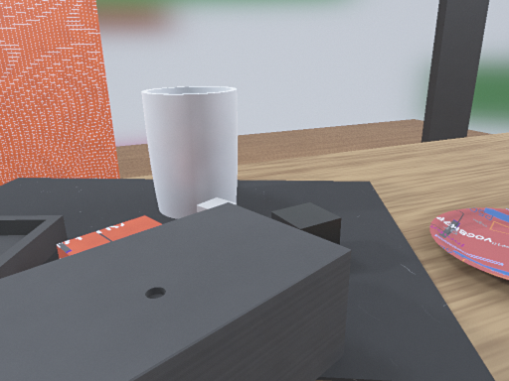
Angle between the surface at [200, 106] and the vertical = 0 deg
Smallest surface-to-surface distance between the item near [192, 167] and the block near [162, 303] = 11 centimeters
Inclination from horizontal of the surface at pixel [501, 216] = 24 deg
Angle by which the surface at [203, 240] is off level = 0 deg
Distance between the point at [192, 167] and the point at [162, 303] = 21 centimeters
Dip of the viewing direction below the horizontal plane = 19 deg
